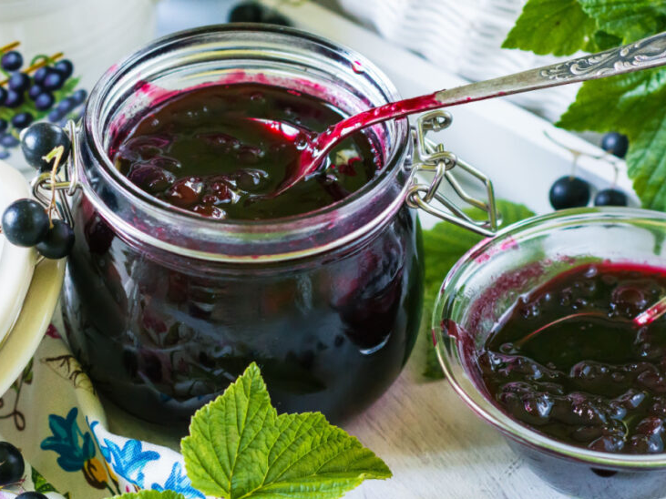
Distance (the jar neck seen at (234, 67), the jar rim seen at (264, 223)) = 8.7cm
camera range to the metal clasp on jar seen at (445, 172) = 41.7cm
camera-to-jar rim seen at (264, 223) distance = 38.5cm
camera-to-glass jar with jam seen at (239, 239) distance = 38.8cm
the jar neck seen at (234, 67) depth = 45.4cm
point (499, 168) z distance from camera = 55.3cm
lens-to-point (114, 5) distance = 51.2cm
